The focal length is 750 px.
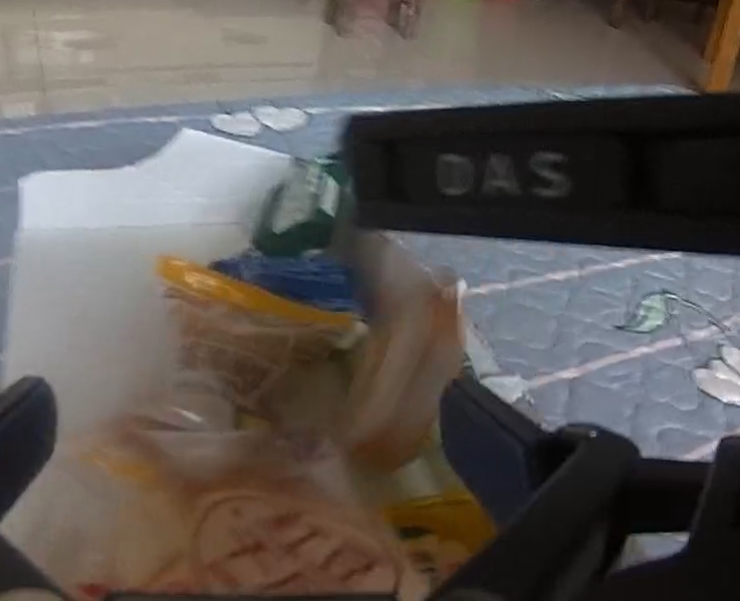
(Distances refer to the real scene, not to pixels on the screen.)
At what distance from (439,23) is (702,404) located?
2.35 meters

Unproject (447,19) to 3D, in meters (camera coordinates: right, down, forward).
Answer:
(0.295, -0.982, 2.538)

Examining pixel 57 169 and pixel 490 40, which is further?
pixel 490 40

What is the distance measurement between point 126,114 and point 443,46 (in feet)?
6.57

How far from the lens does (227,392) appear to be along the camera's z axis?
9.59 inches

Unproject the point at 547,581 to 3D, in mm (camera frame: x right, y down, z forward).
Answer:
(19, 28, 71)

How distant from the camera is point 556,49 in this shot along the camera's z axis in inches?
97.77

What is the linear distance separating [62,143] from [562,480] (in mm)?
411

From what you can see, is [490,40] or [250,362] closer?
[250,362]

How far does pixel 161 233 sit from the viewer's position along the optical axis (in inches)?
14.46

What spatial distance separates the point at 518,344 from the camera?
357 mm

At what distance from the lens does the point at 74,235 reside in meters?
0.36

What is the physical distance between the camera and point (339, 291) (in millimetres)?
314

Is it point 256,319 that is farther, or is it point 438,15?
point 438,15

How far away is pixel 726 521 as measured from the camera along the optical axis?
7.9cm

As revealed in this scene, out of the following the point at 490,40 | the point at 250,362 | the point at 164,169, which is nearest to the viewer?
the point at 250,362

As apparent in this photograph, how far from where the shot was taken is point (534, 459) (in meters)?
0.11

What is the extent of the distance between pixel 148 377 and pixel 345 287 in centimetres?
9.0

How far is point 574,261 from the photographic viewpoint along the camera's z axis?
42.6 cm

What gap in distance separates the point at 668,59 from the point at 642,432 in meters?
2.69

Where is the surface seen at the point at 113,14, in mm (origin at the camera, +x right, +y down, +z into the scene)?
(-796, -901, 2160)

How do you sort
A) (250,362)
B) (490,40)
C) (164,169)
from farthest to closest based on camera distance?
1. (490,40)
2. (164,169)
3. (250,362)

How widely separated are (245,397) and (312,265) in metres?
0.09
